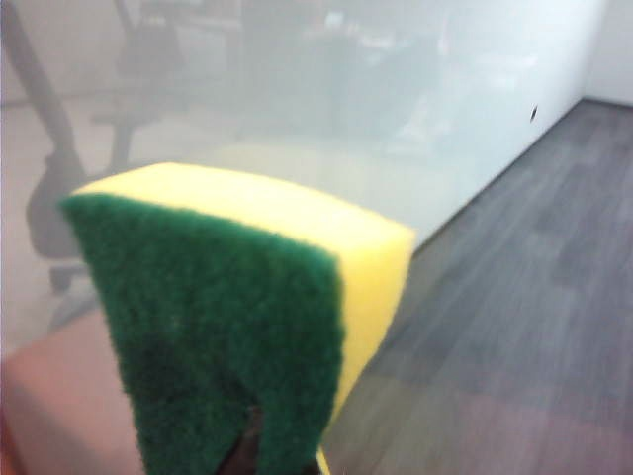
> am i right that the point at (443, 332) is further from camera than the point at (428, 382)
(Y/N)
Y
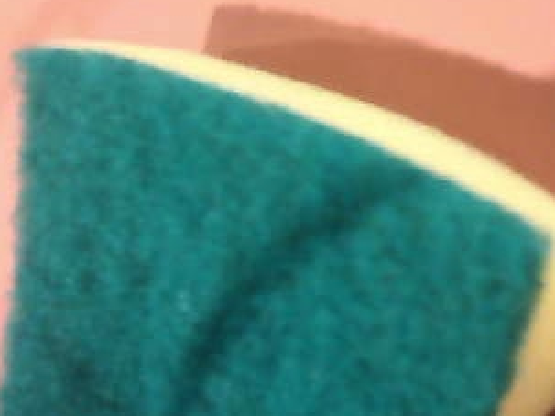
> am i right that the point at (207, 294) is further from camera than the point at (244, 59)
(Y/N)
N
